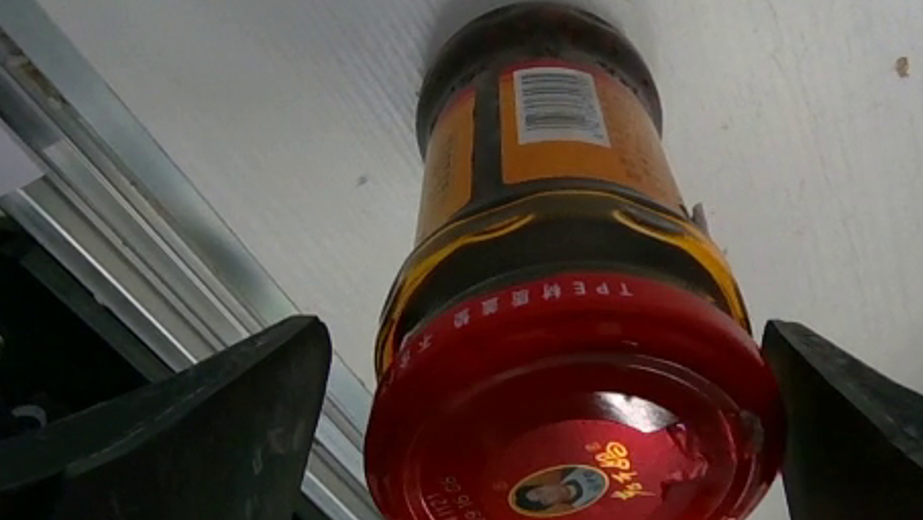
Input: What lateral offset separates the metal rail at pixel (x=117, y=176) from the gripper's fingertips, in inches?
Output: Roughly 5.2 inches left.
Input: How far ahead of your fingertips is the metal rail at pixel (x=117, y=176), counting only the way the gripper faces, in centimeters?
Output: About 8.6 centimeters, forward only.
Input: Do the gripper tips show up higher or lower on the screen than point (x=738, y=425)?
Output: In the image, the gripper tips appear higher than point (x=738, y=425).
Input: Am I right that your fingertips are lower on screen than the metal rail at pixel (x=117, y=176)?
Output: Yes.
